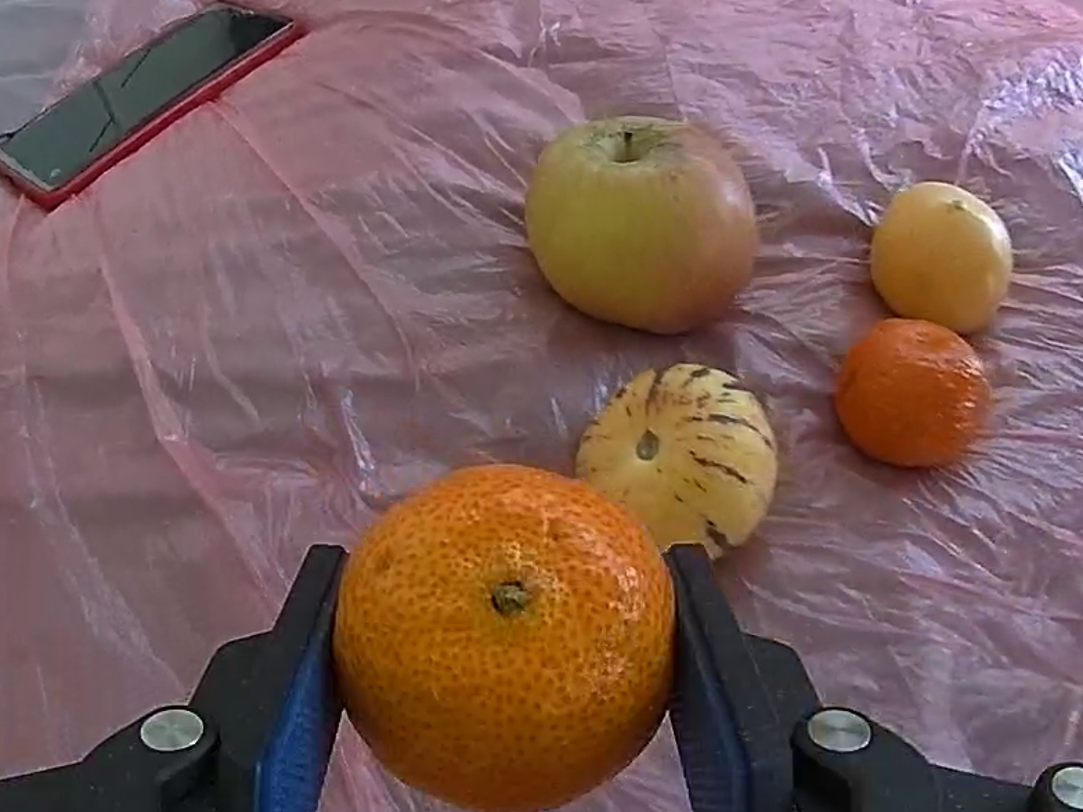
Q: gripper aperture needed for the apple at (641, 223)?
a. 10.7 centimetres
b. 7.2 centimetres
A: b
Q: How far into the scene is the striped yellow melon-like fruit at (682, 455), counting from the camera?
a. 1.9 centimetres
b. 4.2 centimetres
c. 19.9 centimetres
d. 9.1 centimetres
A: c
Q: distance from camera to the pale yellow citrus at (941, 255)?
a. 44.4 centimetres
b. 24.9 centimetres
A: b
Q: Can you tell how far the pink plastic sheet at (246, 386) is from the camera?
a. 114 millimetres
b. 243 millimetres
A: b
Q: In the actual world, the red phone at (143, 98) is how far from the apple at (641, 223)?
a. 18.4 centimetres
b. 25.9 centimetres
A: b
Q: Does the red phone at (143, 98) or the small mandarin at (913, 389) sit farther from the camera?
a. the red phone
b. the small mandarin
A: a
